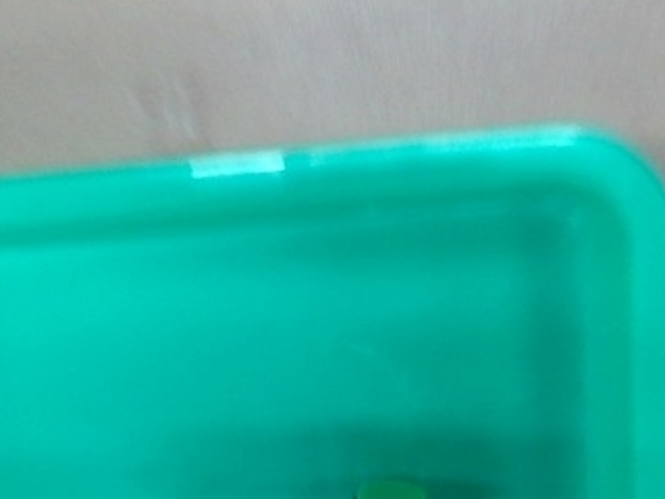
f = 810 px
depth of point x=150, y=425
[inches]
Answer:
11.4 in.
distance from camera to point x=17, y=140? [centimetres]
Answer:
27.7 cm.
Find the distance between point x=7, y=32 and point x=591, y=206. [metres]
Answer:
0.190 m.
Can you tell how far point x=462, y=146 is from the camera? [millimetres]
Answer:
238 mm.
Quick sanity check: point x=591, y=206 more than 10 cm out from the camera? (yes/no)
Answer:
Yes.
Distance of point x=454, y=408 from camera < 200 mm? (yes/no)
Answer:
No.
